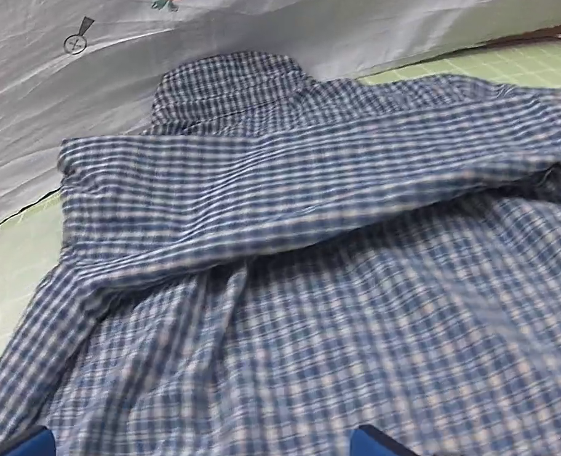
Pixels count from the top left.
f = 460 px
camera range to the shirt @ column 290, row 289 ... 28cm.
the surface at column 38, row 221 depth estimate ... 48cm.
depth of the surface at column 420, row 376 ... 21cm.
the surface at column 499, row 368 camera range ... 20cm.
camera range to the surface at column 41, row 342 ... 27cm.
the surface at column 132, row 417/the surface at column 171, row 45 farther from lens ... The surface at column 171, row 45.
